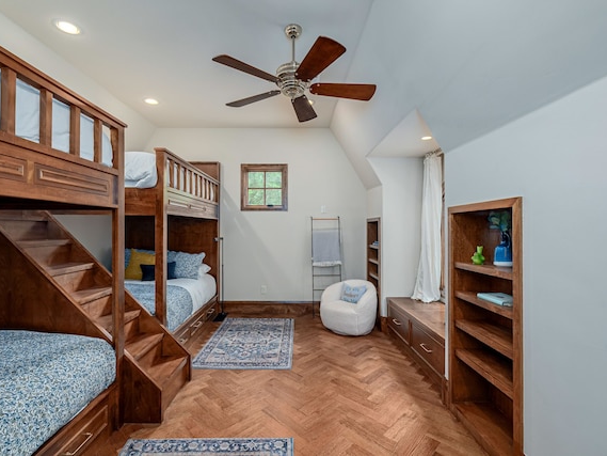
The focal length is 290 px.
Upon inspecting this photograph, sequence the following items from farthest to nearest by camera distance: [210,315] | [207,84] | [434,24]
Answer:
1. [210,315]
2. [207,84]
3. [434,24]

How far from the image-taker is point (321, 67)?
6.38 ft

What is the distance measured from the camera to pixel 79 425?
1539mm

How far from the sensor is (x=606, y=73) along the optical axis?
1.09 m

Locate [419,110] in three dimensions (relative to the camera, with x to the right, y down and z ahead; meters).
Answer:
(0.88, -0.89, 2.23)

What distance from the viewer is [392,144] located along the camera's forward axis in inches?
128

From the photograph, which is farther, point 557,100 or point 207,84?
point 207,84

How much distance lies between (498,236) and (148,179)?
9.60 feet

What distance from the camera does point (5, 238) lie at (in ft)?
6.10

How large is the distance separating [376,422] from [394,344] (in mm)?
1505

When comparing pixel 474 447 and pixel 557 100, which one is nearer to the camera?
pixel 557 100

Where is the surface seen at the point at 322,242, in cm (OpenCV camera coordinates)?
(29, 23, 449)

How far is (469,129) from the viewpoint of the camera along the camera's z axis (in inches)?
73.1

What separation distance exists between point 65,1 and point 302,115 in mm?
1890

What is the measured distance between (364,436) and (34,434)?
1758 millimetres

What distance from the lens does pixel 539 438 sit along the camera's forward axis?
1423 mm

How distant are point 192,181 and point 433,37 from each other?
2.79 meters

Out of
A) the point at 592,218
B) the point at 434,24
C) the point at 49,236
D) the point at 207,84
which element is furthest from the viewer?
the point at 207,84

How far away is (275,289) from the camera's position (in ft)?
15.0

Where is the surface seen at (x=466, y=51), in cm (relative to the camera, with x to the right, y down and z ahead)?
(84, -91, 152)

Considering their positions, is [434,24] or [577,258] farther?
[434,24]

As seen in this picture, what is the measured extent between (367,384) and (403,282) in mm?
1624

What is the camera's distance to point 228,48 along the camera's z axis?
8.36 feet
